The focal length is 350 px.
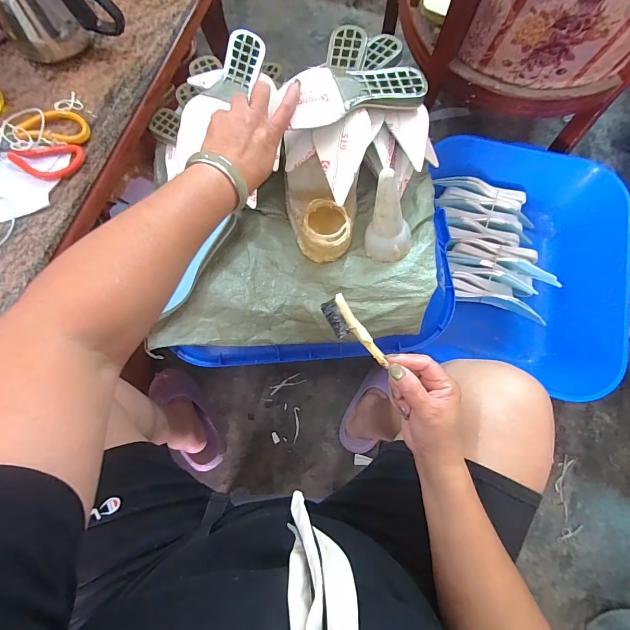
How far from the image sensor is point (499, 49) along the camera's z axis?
663 millimetres

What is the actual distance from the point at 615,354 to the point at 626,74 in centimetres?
58.8

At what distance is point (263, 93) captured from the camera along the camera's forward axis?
1.277ft

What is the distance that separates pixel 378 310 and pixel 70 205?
47.0 cm

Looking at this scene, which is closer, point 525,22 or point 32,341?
point 32,341

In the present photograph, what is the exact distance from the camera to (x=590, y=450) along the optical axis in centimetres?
85.8

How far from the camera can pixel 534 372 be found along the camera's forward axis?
88.0 cm

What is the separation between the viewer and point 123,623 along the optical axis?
166mm

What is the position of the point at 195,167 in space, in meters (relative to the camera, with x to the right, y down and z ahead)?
(-0.118, -0.146, 0.342)

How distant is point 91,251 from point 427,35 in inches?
32.96

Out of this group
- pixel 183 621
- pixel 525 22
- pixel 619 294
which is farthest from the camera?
pixel 619 294

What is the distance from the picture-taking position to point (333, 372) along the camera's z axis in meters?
0.886

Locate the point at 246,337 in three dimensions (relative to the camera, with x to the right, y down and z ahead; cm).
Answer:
(-11.1, 3.7, 55.8)

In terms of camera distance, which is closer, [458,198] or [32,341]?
[32,341]

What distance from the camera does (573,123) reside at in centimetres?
86.0

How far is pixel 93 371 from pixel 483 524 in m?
0.383

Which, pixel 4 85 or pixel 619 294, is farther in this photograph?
pixel 619 294

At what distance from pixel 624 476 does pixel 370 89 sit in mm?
1050

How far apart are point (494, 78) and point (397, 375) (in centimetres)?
72.9

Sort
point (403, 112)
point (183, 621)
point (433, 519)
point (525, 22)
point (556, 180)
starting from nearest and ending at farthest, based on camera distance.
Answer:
point (183, 621) → point (433, 519) → point (403, 112) → point (525, 22) → point (556, 180)

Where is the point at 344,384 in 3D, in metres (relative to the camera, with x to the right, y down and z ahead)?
(0.077, 0.177, 0.885)

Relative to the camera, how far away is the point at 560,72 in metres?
0.672

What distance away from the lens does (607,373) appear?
0.773m
